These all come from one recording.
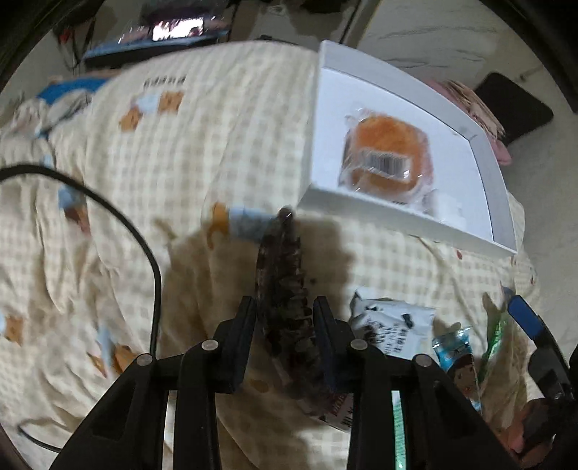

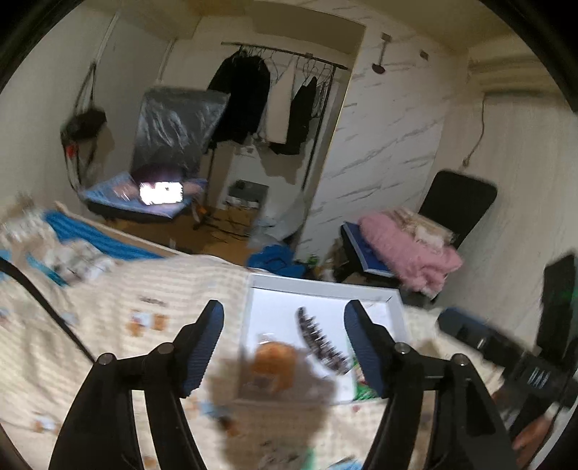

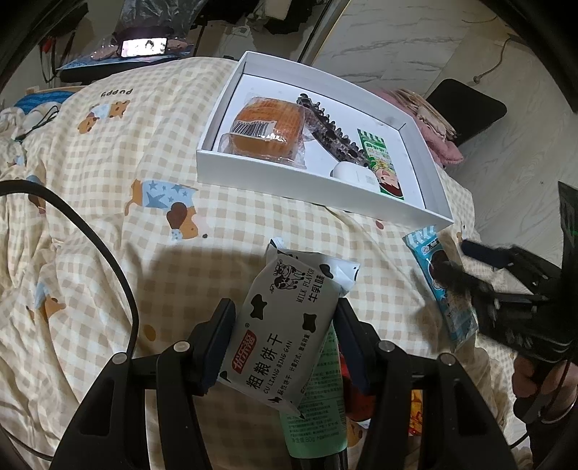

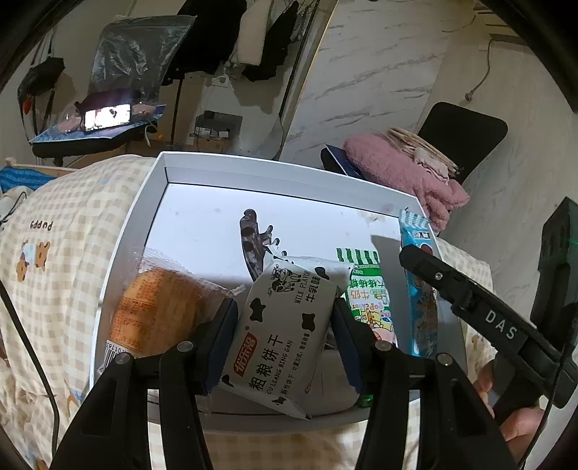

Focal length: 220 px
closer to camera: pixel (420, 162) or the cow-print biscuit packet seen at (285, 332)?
the cow-print biscuit packet seen at (285, 332)
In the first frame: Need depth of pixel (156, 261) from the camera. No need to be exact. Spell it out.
fourteen centimetres
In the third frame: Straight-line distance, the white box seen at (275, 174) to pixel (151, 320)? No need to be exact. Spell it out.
thirteen centimetres
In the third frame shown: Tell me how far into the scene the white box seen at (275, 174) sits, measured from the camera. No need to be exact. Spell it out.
fifteen centimetres
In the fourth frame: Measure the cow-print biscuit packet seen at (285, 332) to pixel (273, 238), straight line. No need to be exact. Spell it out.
nine centimetres
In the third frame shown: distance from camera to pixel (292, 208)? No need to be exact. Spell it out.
eighteen centimetres
